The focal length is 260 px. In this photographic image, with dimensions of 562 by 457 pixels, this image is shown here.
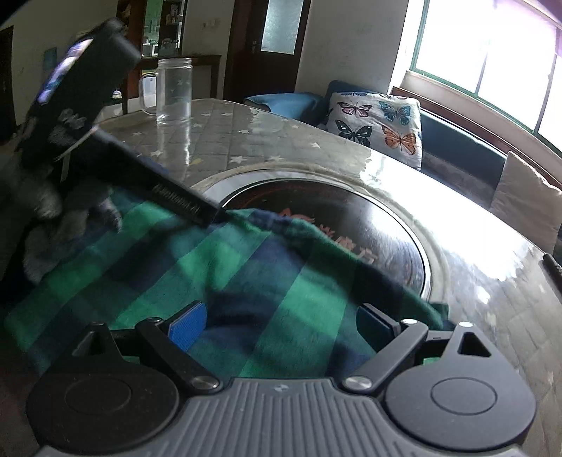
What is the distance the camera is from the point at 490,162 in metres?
1.229

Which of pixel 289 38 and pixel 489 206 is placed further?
pixel 289 38

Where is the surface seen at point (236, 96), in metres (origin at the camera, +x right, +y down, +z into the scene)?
(-0.483, -1.599, 2.466)

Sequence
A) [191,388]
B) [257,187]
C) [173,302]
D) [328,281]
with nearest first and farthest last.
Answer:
[191,388]
[173,302]
[328,281]
[257,187]

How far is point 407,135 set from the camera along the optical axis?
1329 mm

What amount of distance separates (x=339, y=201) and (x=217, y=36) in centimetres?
281.3

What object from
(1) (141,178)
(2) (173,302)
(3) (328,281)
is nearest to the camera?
(1) (141,178)

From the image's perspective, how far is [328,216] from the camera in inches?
11.31

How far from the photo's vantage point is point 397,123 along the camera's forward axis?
4.392 ft

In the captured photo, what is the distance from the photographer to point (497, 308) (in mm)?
207

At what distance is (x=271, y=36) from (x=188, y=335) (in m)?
2.960

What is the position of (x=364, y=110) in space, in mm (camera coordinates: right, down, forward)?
(511, -821, 1390)

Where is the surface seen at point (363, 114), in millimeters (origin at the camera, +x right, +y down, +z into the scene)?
(502, -782, 1383)

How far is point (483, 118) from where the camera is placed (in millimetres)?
1570

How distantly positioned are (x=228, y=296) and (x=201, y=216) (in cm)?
5.5

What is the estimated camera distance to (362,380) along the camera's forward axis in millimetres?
56

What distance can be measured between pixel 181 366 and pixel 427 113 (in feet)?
6.463

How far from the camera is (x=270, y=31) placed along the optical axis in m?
2.044

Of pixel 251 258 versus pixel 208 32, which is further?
pixel 208 32

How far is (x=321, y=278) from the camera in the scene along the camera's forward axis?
199 millimetres

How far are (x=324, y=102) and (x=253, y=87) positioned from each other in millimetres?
1075

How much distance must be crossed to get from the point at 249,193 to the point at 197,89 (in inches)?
115.59

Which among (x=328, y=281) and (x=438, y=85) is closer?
(x=328, y=281)
